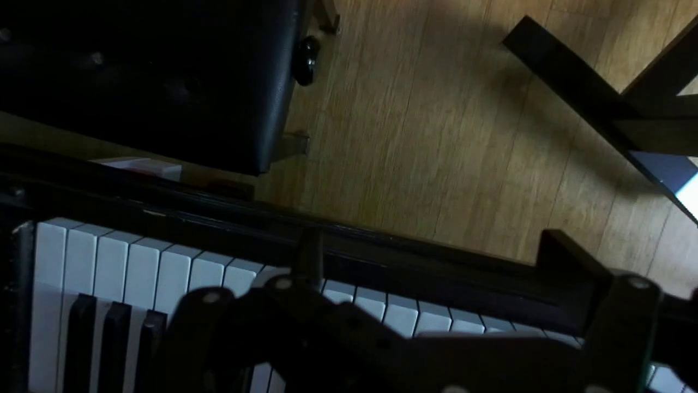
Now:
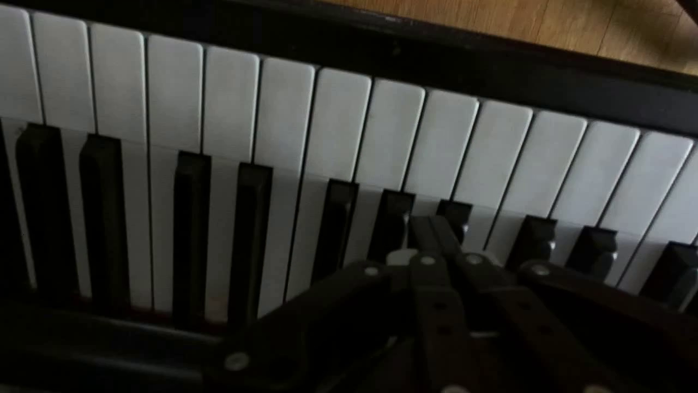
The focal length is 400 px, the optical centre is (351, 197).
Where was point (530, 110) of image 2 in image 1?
[416, 311]
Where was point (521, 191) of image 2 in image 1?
hidden
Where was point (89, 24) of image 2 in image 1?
[160, 249]
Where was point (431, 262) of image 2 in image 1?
on the gripper
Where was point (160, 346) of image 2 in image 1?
out of view
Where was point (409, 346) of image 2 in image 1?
on the gripper
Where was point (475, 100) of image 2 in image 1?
[383, 303]
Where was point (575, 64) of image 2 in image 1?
[449, 278]
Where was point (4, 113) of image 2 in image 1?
[100, 296]
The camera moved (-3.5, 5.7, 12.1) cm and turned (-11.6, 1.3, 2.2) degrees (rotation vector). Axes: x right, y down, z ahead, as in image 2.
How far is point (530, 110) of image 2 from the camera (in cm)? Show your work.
In image 1: (416, 311)
Lens distortion: small
Corrected for the turn = (416, 311) rotated by (11.6, -1.3, -2.2) degrees = (407, 225)
Parallax in x = 407 - 530 = -123 px
Pixels from centre = 407 - 351 = 56 px
Depth = (focal length · move right - pixels from centre · move ahead) / parallax = (400 · (-3.5) - 56 · 12.1) / (-123) = (-1400 - 677.6) / (-123) = -2077.6 / (-123) = 16.9 cm
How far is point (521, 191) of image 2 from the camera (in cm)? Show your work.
In image 1: hidden, so can't triangulate
Depth by eye ≈ 18.4 cm
